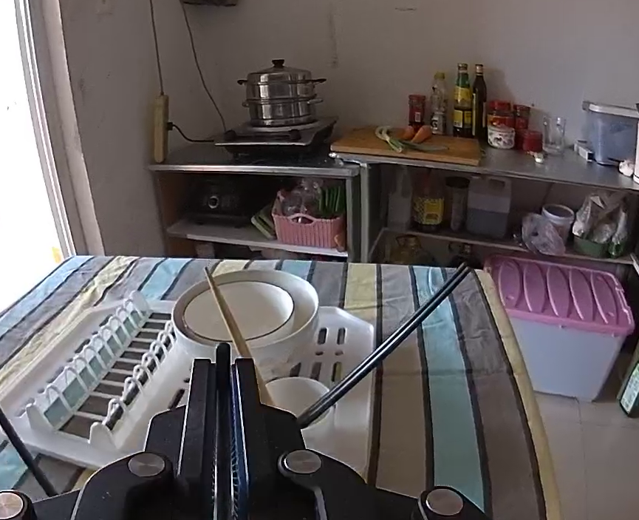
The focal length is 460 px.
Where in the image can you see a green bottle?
(637,372)

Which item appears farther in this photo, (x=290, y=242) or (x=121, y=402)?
(x=290, y=242)

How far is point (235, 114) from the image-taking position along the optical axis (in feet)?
5.918

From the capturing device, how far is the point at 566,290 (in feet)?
4.425

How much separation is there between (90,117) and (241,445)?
137.6cm

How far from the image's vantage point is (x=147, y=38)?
135.1cm

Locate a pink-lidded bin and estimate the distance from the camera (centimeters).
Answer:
(560, 325), 121.5 centimeters

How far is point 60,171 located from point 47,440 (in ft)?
3.631

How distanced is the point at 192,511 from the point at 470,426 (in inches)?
15.71

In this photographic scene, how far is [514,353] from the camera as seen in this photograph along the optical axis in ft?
1.644

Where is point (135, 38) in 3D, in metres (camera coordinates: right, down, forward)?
(-0.580, -0.747, 1.301)

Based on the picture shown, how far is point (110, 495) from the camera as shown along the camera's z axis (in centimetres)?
6.3

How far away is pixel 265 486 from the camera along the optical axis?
0.075 meters

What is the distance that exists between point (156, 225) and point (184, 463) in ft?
5.238

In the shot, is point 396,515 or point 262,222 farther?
point 262,222

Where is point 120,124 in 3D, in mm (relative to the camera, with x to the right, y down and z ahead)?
(-624, -442, 1318)

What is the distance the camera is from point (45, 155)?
118.5cm

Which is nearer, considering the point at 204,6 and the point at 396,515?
the point at 396,515

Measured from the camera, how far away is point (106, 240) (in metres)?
1.349
